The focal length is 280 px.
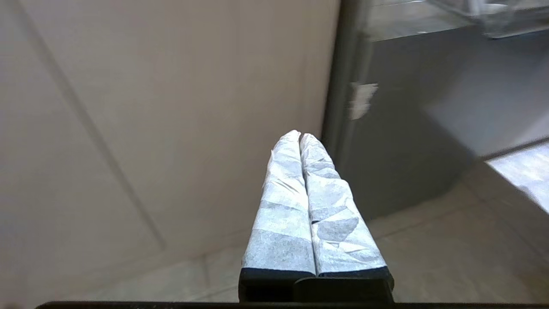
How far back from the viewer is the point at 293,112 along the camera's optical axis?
0.698 metres

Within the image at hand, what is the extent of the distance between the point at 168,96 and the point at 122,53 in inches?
4.25

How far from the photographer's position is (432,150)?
89.9 centimetres

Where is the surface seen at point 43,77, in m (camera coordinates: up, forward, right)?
(0.127, 0.441, -0.361)

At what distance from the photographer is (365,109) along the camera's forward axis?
65.1 centimetres

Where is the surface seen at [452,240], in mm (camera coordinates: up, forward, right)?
(-323, 1098, 702)

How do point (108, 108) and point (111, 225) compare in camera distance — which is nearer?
point (108, 108)

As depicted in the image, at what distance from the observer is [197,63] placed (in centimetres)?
52.0

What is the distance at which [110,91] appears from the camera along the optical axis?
1.622ft

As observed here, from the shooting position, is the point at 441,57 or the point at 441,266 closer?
the point at 441,57

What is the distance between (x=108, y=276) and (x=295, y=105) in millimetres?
829

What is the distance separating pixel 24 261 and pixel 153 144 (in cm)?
49.7

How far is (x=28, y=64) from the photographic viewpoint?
424mm

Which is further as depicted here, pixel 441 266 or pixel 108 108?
pixel 441 266

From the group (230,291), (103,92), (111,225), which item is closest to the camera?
(103,92)

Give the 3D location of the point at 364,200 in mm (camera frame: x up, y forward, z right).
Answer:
(-150, 987, 320)

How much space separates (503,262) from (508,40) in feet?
2.702

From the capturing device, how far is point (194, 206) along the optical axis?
807mm

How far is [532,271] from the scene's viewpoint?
100.9cm

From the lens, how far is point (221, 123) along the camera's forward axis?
2.087ft

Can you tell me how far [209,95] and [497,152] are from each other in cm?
152.6

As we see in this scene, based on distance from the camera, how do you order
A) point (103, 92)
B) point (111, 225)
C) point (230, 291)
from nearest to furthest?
point (103, 92)
point (111, 225)
point (230, 291)

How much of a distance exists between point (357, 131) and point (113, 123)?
1.767 ft
